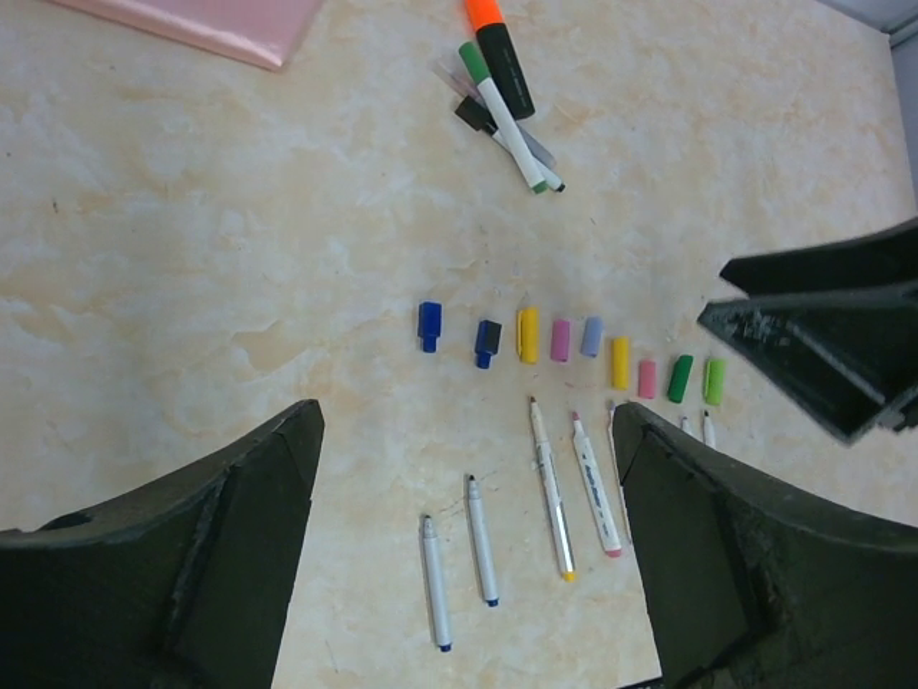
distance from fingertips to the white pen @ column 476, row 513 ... 24.3 cm
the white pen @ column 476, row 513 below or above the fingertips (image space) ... below
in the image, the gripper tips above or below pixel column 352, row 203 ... below
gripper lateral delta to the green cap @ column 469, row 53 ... 0.2 cm left
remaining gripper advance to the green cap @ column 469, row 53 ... 35.1 cm
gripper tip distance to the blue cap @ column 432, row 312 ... 23.4 cm
